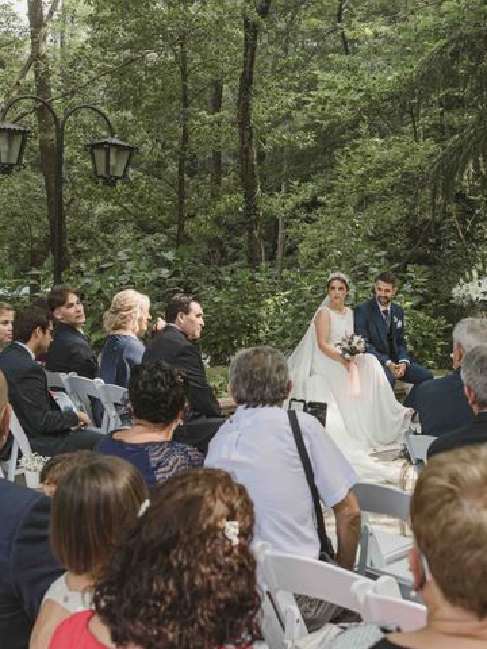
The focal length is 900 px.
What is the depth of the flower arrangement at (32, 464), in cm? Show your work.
Edges: (19, 459), (49, 459)
Physical size ≈ 18.7 cm
Apparent size = 49 - 19 = 30 px
Distance from the camera = focal length × physical size / apparent size = 900 × 18.7 / 30 = 561.0 cm
